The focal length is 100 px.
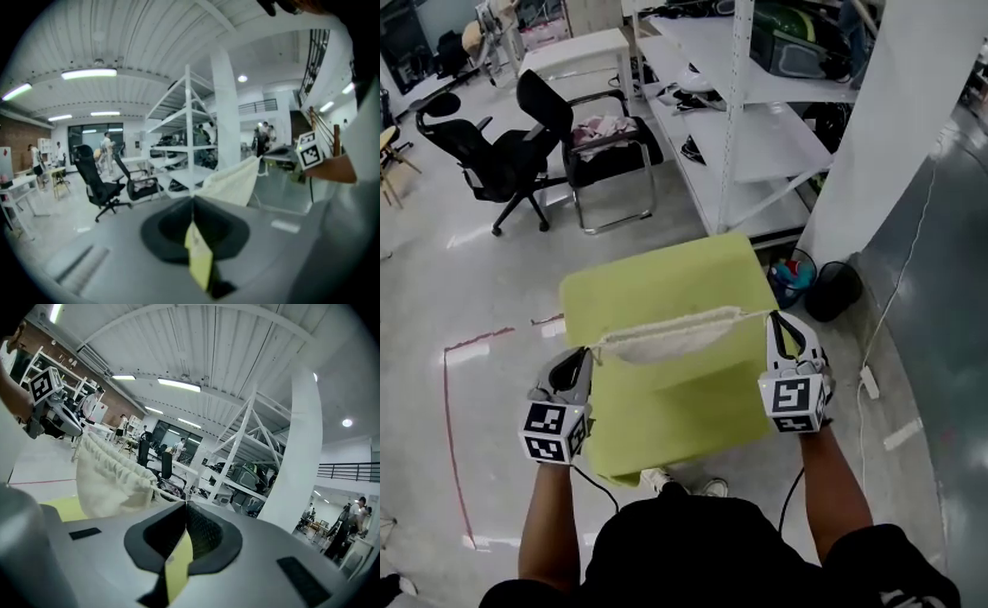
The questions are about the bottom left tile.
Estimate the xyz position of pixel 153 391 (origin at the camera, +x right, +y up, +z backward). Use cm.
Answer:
(-152.0, 273.1, -344.6)

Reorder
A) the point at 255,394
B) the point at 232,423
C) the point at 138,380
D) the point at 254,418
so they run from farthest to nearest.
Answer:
the point at 138,380 > the point at 232,423 > the point at 254,418 > the point at 255,394

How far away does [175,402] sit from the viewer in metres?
3.82

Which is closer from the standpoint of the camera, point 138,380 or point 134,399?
point 138,380

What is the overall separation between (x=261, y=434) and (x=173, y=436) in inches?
182.35

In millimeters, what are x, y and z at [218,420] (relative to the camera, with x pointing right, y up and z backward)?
(1189, 1458, -3760)

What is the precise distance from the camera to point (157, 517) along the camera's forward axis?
0.07 meters

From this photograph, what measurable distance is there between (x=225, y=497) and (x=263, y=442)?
2.831ft

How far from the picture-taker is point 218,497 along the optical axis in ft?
4.12

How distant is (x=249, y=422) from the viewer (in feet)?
3.92

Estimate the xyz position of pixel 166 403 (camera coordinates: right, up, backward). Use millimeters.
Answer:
(-1105, 2524, -4255)

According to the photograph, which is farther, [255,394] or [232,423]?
[232,423]

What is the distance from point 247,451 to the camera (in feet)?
3.68

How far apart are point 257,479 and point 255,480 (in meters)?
0.03

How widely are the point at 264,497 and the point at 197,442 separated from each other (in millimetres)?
4461

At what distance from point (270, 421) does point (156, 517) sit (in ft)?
4.55

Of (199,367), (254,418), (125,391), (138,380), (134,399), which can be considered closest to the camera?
(254,418)

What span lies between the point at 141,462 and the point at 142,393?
431.9cm

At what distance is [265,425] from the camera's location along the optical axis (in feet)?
3.44

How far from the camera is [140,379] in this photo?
8.185 feet

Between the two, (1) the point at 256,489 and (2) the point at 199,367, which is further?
(2) the point at 199,367

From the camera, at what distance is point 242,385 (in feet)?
5.35

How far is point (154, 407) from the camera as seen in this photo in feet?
14.84
